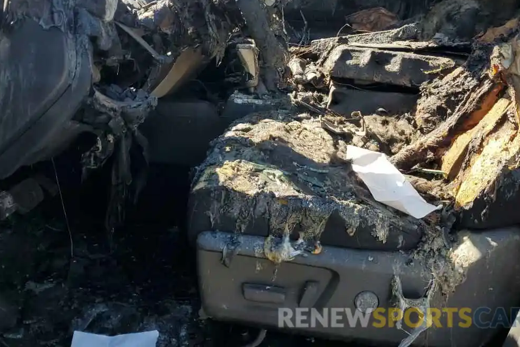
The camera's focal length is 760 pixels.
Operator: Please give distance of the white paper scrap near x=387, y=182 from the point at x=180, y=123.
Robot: 60 cm.
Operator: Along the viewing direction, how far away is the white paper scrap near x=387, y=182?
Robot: 161 cm.
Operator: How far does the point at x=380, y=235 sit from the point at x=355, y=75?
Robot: 72 cm.
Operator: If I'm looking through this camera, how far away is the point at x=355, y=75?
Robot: 214 cm.
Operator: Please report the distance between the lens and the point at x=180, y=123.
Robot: 194 cm.
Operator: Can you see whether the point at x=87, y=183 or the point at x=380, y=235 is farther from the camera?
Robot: The point at x=87, y=183.
